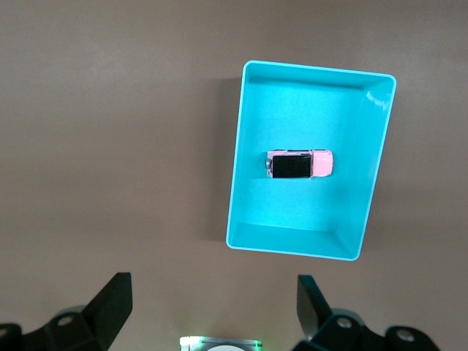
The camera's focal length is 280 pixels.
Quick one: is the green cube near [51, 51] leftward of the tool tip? I don't see any green cube in this image.
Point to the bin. [292, 216]
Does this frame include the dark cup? no
